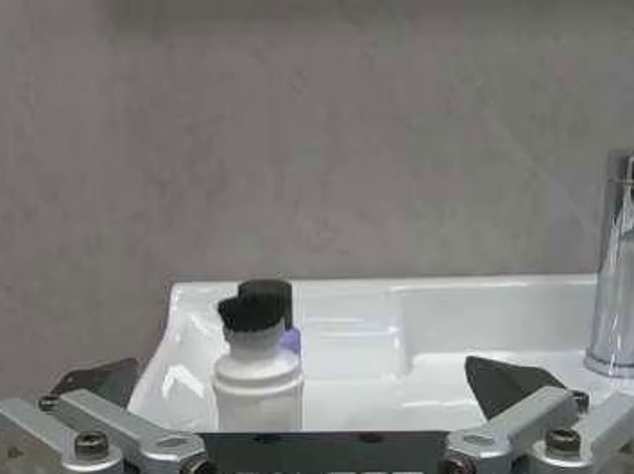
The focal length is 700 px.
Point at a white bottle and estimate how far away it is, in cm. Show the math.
Pixel: (257, 380)
Edges: (217, 363), (299, 363)
Span in pixels = 299 - 217 = 82 px
True span ≈ 3.5 cm
Depth = focal length × true span / span in pixels = 700 × 3.5 / 82 = 29.9 cm
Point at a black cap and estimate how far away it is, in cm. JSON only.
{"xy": [253, 312], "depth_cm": 30.3}
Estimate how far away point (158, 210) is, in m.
0.68
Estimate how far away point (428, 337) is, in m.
0.65
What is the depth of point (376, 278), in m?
0.68
